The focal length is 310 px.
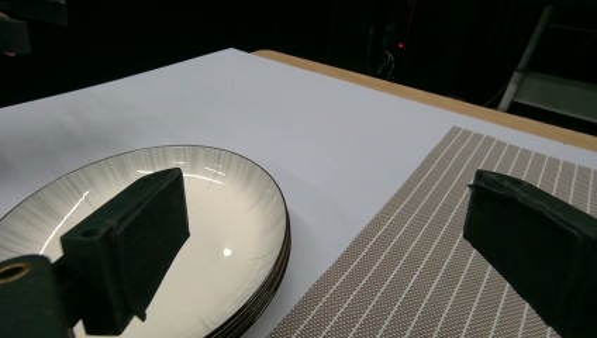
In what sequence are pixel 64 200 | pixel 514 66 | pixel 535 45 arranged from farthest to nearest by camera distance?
pixel 514 66 > pixel 535 45 > pixel 64 200

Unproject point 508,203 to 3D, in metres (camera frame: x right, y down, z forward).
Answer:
(0.053, 0.009, 0.076)

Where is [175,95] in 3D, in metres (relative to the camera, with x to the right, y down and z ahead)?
(-0.185, -0.111, 0.461)

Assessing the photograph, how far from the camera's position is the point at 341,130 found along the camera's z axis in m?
0.374

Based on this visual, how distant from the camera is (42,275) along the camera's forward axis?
5.4 centimetres

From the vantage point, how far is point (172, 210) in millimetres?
83

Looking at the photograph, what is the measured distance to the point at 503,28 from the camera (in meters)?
1.357

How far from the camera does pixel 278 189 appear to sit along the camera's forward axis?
0.220 meters

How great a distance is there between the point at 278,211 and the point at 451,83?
1.614 meters

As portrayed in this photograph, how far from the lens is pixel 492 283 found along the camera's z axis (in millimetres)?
205

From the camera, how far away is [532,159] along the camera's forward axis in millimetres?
322

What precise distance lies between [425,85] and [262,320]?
1.761 meters

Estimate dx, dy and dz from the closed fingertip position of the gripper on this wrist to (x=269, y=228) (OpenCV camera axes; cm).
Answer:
(-2.8, 3.5, 9.7)

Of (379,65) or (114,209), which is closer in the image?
(114,209)

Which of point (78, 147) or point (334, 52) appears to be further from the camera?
point (334, 52)

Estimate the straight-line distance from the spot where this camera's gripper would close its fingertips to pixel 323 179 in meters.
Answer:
0.186

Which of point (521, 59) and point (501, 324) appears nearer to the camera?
point (501, 324)

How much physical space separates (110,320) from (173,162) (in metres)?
0.212

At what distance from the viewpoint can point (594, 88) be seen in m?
1.244

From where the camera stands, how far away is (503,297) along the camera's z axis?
0.645ft

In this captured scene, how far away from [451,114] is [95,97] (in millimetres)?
507

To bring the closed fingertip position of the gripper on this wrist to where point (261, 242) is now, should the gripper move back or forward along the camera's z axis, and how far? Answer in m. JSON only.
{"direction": "forward", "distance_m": 0.096}

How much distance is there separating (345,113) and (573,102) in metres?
1.447

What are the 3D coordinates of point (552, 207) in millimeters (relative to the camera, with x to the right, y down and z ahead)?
(57, 9, 68)

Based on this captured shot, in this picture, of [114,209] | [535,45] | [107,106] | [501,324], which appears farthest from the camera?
[535,45]

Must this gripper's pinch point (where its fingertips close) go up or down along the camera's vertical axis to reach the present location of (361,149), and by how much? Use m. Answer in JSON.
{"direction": "up", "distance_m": 0.027}

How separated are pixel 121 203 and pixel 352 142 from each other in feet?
0.995
